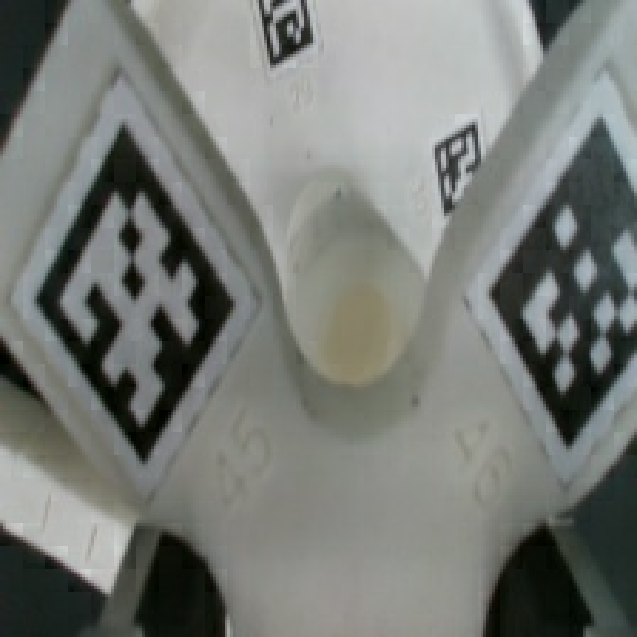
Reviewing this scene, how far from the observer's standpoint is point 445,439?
0.070m

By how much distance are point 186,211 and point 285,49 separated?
0.143 metres

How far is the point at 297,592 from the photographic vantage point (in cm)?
7.5

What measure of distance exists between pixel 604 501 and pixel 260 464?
0.240m

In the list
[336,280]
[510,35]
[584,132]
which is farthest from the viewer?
[510,35]

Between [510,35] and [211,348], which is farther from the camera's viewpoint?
[510,35]

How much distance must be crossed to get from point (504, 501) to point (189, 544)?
0.166 ft

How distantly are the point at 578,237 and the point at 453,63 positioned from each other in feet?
0.486

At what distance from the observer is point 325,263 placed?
0.101 metres

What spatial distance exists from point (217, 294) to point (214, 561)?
26 mm

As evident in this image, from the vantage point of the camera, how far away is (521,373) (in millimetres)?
67

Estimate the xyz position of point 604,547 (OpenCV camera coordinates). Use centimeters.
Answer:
(15.4, 7.2, 24.6)

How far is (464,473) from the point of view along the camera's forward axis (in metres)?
0.071

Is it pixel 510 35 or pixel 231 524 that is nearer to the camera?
pixel 231 524

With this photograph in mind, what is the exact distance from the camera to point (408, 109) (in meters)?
0.200

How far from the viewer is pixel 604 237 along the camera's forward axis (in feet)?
0.207

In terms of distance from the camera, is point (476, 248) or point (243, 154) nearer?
point (476, 248)

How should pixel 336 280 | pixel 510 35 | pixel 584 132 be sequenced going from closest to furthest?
1. pixel 584 132
2. pixel 336 280
3. pixel 510 35

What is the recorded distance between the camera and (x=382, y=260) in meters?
0.101

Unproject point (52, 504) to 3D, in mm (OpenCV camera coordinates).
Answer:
(-118, 47, 196)

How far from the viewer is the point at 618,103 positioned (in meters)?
0.060

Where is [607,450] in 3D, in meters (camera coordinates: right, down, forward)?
(0.044, 0.012, 0.070)
